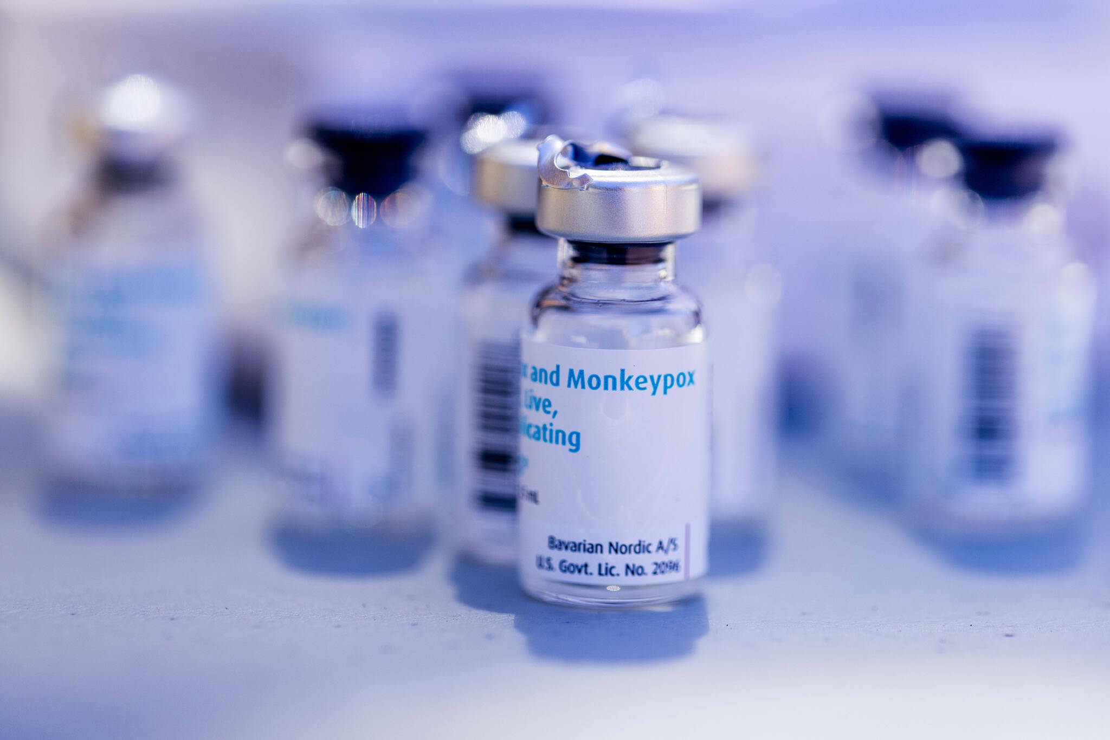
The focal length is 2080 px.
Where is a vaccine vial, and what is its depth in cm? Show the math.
Position in the image: (615, 389)
Opposite edges: (612, 147), (615, 606)
Apparent size = sqrt((615 - 612)^2 + (606 - 147)^2) = 459 px
True size: about 3.8 cm
Depth = focal length * true size / apparent size = 2080 * 3.8 / 459 = 17.2 cm
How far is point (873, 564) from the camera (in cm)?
19.5
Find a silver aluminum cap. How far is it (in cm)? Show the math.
Position in the image: (614, 195)
Opposite edges: (541, 182), (701, 211)
Apparent size = sqrt((701 - 541)^2 + (211 - 182)^2) = 163 px
True size: about 1.3 cm
Depth = focal length * true size / apparent size = 2080 * 1.3 / 163 = 16.6 cm
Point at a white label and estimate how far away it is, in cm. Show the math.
Position in the image: (356, 391)
Opposite edges: (352, 270), (361, 516)
Apparent size = sqrt((361 - 352)^2 + (516 - 270)^2) = 246 px
True size: about 2.4 cm
Depth = focal length * true size / apparent size = 2080 * 2.4 / 246 = 20.3 cm
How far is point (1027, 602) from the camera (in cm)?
18.4
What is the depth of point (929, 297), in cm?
20.8
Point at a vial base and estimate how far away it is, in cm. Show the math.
Position in the image: (610, 596)
Opposite edges: (521, 587), (696, 594)
Apparent size = sqrt((696 - 521)^2 + (594 - 587)^2) = 175 px
True size: about 1.5 cm
Depth = focal length * true size / apparent size = 2080 * 1.5 / 175 = 17.8 cm
